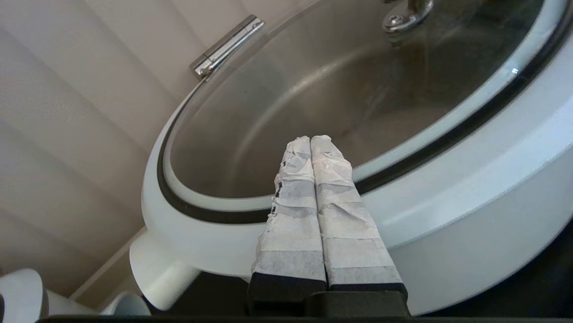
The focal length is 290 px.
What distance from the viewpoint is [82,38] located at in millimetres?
313

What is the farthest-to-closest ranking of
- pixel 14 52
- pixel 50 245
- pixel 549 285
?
pixel 50 245 → pixel 14 52 → pixel 549 285

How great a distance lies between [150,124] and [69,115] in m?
0.087

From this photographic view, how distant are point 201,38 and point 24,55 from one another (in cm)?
18.8

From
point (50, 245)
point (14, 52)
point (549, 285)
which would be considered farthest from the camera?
point (50, 245)

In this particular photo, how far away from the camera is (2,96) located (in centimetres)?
29.3

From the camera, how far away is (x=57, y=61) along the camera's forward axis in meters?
0.308

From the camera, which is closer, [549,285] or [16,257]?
[549,285]

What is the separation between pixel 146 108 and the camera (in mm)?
376

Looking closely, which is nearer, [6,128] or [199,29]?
[6,128]

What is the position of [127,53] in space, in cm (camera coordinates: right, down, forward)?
(-19.1, -13.4, 34.5)

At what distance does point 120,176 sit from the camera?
380mm

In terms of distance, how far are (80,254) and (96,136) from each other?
163 mm

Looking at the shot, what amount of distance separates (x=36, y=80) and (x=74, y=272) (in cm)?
24.9

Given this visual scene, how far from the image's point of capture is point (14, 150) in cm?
31.3

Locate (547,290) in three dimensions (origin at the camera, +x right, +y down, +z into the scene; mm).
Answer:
(140, 67, 156)

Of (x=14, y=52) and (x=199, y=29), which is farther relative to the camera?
(x=199, y=29)

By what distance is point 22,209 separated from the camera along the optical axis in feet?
1.096

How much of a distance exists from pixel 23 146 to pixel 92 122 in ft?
0.230

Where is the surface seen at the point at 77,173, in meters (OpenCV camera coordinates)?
(-0.257, 0.009, 0.354)

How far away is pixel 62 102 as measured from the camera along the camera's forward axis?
32.3 cm

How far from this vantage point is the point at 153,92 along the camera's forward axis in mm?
376

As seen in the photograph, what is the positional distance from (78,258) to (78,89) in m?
0.222
